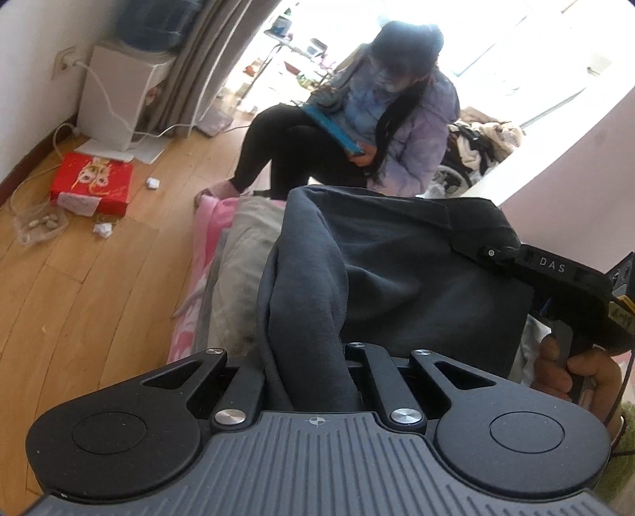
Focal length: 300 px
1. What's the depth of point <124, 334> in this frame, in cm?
Seen from the camera, point <124, 334> lies at a depth of 56.0 centimetres.
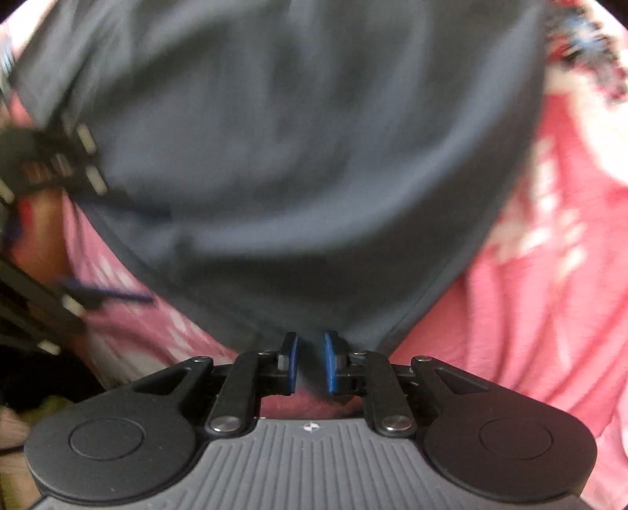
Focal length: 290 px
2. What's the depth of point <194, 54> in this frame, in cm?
Seen from the camera, point <194, 54> lies at a depth of 13.3 centimetres.
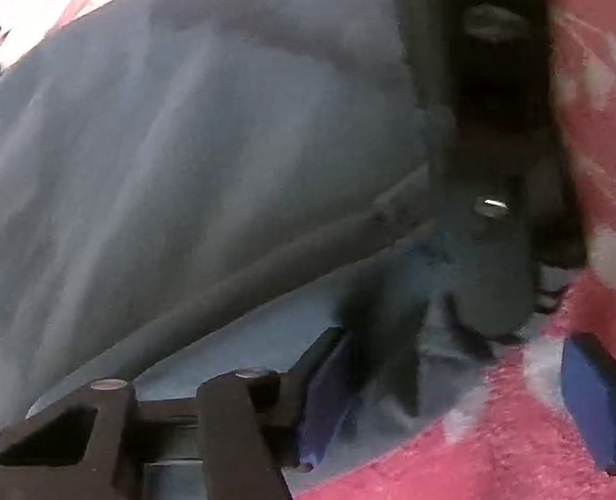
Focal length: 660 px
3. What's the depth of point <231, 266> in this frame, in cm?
Seen from the camera, point <231, 266> lies at a depth of 19.5 centimetres.
